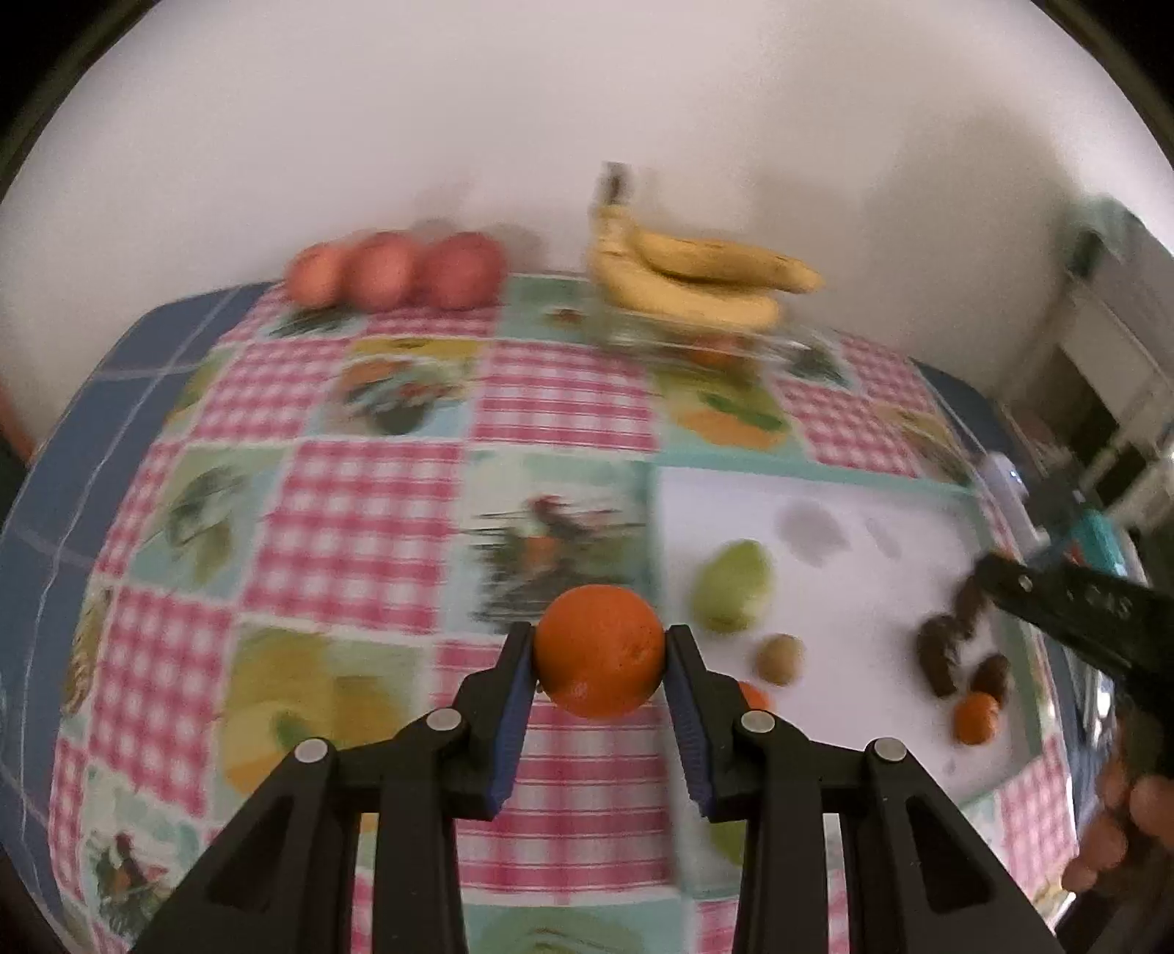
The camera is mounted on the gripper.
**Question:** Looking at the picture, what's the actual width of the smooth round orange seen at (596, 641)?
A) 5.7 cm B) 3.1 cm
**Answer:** B)

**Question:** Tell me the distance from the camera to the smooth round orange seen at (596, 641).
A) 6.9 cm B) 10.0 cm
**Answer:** B)

